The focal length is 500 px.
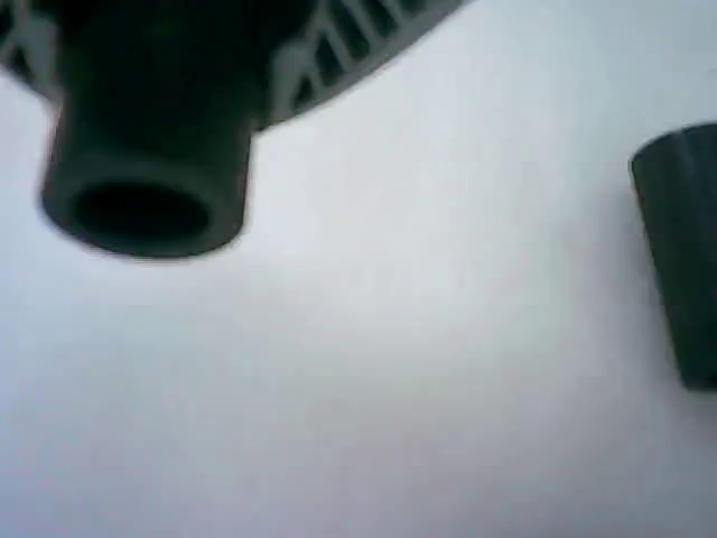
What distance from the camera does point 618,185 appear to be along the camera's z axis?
0.519 ft
